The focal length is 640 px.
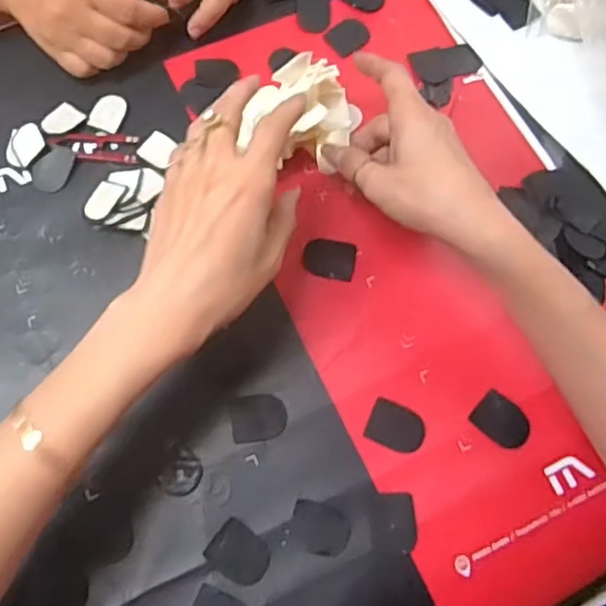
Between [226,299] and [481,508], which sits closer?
[226,299]

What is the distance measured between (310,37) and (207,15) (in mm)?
85

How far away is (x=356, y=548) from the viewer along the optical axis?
0.389 metres

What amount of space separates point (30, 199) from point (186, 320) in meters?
0.196

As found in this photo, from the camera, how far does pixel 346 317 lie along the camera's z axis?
16.94 inches

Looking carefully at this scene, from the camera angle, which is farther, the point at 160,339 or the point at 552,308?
the point at 552,308

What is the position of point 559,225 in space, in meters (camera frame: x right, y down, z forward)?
(0.174, -0.055, 0.449)

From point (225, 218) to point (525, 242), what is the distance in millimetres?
161

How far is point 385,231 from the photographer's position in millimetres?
447

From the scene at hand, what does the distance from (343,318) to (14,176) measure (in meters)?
0.254

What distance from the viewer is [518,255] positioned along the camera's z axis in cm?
34.9

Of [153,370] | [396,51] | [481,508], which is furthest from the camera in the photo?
[396,51]

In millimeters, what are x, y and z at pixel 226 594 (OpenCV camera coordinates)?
(-45, 162, 375)

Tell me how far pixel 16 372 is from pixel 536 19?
47.3 cm

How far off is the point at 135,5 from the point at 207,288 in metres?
0.238

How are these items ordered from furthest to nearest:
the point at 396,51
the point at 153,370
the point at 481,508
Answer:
the point at 396,51
the point at 481,508
the point at 153,370

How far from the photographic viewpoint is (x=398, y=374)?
16.67 inches

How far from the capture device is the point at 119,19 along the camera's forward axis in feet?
1.390

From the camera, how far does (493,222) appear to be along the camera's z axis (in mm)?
354

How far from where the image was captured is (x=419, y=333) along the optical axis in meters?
0.432

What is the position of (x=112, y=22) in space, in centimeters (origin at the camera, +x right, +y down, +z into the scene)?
(-13.5, -19.8, 42.2)

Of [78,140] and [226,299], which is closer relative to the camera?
[226,299]

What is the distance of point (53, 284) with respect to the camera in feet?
1.368
